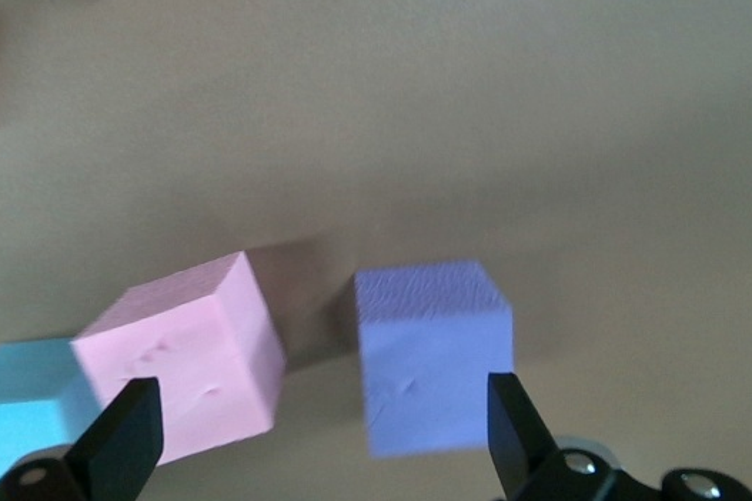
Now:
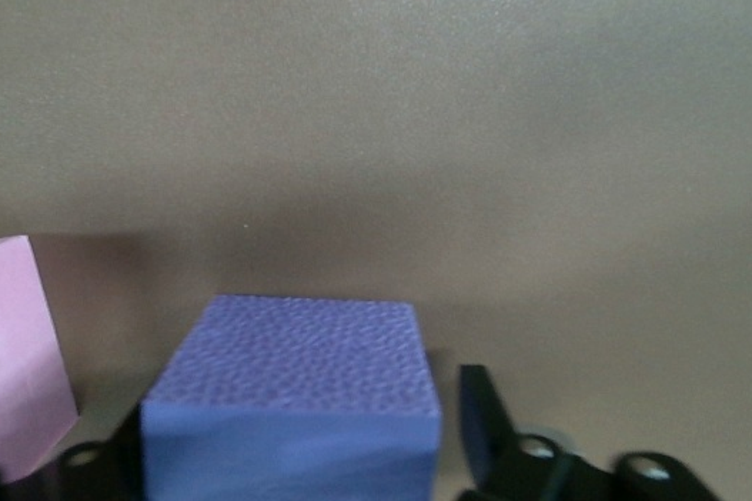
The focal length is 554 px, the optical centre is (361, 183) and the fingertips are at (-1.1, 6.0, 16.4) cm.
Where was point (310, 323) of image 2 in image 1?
[422, 278]
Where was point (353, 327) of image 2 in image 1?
[448, 277]
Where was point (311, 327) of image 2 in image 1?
[424, 280]
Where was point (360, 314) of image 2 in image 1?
[448, 270]
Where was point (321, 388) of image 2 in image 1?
[445, 307]
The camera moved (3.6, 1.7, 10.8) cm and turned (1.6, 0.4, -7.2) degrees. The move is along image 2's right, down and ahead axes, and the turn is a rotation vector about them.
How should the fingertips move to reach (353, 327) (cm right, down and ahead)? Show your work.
Same point in image 1: (448, 277)
Lens distortion: small
Without the rotation = (448, 277) rotated by (-1.6, -0.4, 7.2) degrees = (431, 303)
Disparity in x = 431 − 353 = 78 px
Pixels from centre = 431 − 361 = 70 px
Depth = (focal length × move right − pixels from centre × move ahead) ÷ disparity = (554 × 3.6 − 70 × 10.8) ÷ 78 = (1994.4 − 756) ÷ 78 = 1238.4 ÷ 78 = 15.9 cm
Right of the camera = (x − centre x) × depth ÷ focal length = (353 − 361) × 15.9 ÷ 554 = -0.2 cm
Down from the camera = (y − centre y) × depth ÷ focal length = (327 − 183) × 15.9 ÷ 554 = 4.1 cm
From the fingertips = (right, down, depth) − fingertips = (-0.2, 4.1, 15.9) − (-1.1, 6.0, 16.4) = (0.9, -1.9, -0.5) cm
Is that point where the fingertips would close? no
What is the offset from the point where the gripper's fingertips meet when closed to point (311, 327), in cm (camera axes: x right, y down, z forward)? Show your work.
Same point in image 1: (424, 280)
Lens distortion: small
Without the rotation = (424, 280) rotated by (-1.6, -0.4, 7.2) degrees = (407, 303)
Disparity in x = 407 − 311 = 96 px
Pixels from centre = 407 − 361 = 46 px
Depth = (focal length × move right − pixels from centre × move ahead) ÷ disparity = (554 × 3.6 − 46 × 10.8) ÷ 96 = (1994.4 − 496.8) ÷ 96 = 1497.6 ÷ 96 = 15.6 cm
Right of the camera = (x − centre x) × depth ÷ focal length = (311 − 361) × 15.6 ÷ 554 = -1.4 cm
Down from the camera = (y − centre y) × depth ÷ focal length = (327 − 183) × 15.6 ÷ 554 = 4.1 cm
From the fingertips = (right, down, depth) − fingertips = (-1.4, 4.1, 15.6) − (-1.1, 6.0, 16.4) = (-0.3, -1.9, -0.8) cm
Is that point where the fingertips would close? no
